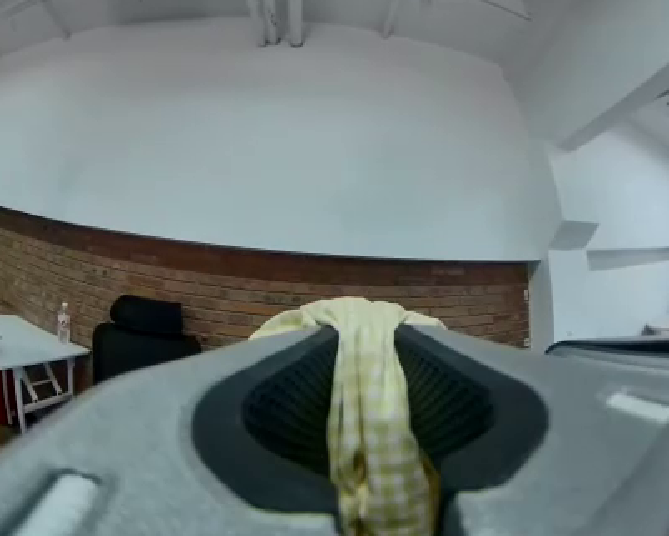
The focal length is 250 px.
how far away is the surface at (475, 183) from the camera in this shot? The camera is separated from the surface at (475, 183) by 1.263 metres.
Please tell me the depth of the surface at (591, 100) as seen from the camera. The surface at (591, 100) is at a depth of 0.770 metres.
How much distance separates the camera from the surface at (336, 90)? The depth at the surface at (336, 90) is 1.245 metres.
